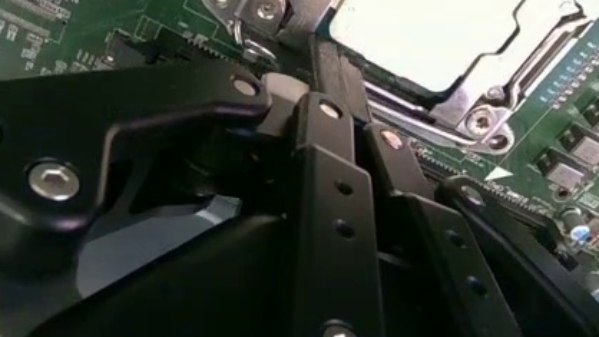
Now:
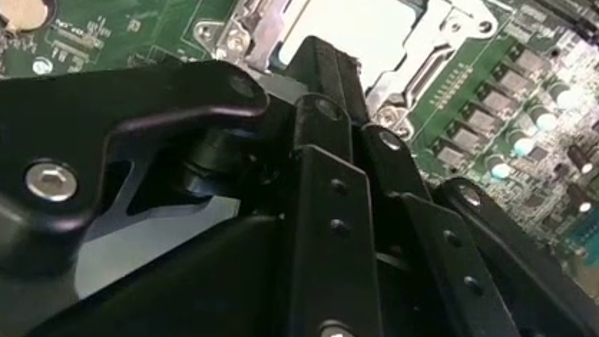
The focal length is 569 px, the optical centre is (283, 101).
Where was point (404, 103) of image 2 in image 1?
[506, 101]
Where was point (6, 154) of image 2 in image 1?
on the gripper
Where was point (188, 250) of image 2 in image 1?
on the gripper
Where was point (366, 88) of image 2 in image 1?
[454, 78]
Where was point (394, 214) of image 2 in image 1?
on the gripper
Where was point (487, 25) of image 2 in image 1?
out of view
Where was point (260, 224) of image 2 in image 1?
on the gripper
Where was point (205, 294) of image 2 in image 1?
on the gripper
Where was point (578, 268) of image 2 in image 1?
out of view
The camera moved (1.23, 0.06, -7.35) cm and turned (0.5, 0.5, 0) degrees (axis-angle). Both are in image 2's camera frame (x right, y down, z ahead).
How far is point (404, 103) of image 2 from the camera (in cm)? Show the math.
In image 1: (506, 101)
Lens distortion: small
Corrected for the turn = (506, 101) rotated by (-0.5, -0.5, 0) degrees = (500, 106)
Disparity in x = 500 - 404 = 96 px
Pixels from centre = 500 - 283 = 217 px
Depth = (focal length * move right - pixels from centre * move ahead) / disparity = (569 * 1.23 - 217 * (-7.35)) / 96 = (699.87 - (-1594.95)) / 96 = 2294.82 / 96 = 23.9 cm
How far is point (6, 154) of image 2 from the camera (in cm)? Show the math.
In image 1: it moves with the camera, so can't triangulate
Estimated depth ~ 7.1 cm
